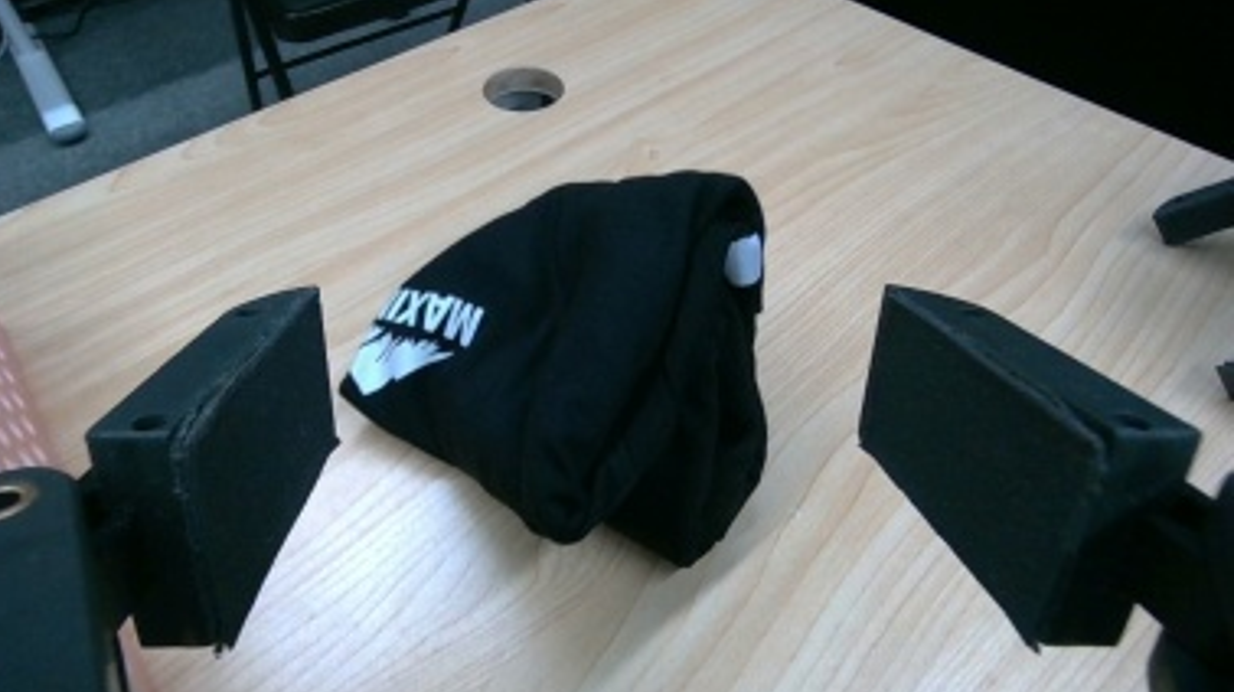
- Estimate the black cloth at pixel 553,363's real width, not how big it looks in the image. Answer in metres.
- 0.145 m
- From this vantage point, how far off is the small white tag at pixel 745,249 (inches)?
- 8.2 in
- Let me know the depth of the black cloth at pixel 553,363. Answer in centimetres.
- 21.0 cm
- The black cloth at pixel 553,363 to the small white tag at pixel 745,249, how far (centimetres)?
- 6.6 cm
